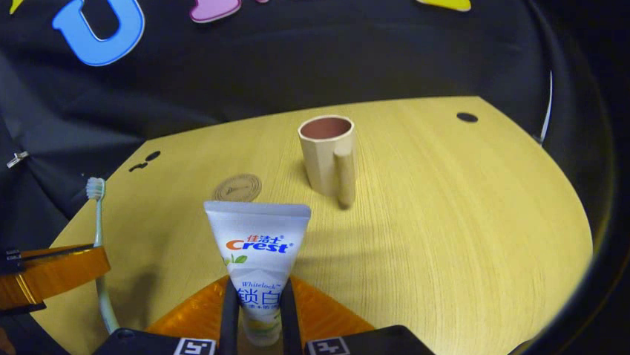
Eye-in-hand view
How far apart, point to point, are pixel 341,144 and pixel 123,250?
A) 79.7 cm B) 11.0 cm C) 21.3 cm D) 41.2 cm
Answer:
D
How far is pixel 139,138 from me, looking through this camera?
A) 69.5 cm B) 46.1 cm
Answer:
A
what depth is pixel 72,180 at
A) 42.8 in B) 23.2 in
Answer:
B
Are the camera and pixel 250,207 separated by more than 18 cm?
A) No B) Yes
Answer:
A
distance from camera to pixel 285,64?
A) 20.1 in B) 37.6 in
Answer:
A
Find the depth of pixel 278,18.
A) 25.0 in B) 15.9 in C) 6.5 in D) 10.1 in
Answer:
B
